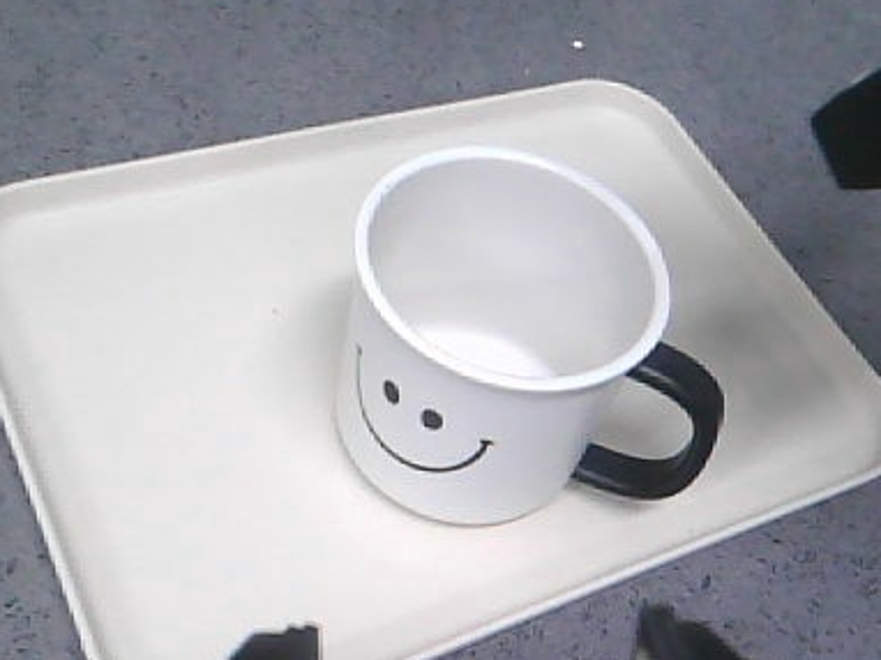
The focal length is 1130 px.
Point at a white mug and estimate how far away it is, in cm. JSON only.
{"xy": [513, 280], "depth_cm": 38.0}
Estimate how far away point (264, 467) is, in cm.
37.2
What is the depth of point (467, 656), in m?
0.351
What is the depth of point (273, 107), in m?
0.476
